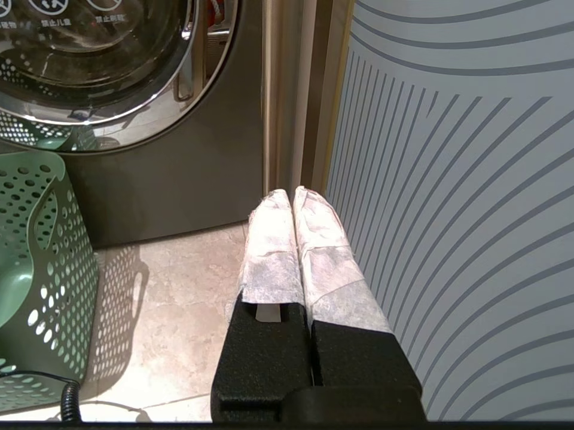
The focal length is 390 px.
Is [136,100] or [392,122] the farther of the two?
[136,100]

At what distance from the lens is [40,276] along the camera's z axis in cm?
51.4

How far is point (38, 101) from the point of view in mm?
595

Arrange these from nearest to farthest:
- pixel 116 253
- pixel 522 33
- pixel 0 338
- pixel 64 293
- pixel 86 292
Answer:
pixel 522 33 < pixel 0 338 < pixel 64 293 < pixel 86 292 < pixel 116 253

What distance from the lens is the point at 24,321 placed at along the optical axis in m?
0.478

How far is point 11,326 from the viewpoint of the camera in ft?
1.502

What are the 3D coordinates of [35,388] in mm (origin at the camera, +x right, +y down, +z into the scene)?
(-384, 265, 560)

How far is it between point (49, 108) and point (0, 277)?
0.421 m

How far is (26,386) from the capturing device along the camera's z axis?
54.5cm

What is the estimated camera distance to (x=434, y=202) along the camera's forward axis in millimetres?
228

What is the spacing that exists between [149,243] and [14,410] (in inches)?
16.07

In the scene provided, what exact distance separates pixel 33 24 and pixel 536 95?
62.2 cm

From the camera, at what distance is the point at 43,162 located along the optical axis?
0.666 m

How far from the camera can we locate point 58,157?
2.139 feet

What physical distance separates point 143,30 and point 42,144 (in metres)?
0.270

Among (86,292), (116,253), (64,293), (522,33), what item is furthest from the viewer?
(116,253)

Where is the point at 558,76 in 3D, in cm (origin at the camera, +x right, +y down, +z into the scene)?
(12.3, -6.3, 18.2)

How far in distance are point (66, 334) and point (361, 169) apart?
55.7 cm

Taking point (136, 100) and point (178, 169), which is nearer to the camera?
point (136, 100)

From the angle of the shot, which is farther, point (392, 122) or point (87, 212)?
point (87, 212)

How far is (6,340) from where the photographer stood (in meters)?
0.462

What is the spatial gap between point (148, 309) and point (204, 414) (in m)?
0.244

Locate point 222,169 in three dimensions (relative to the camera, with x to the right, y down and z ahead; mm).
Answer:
(-136, -96, 797)
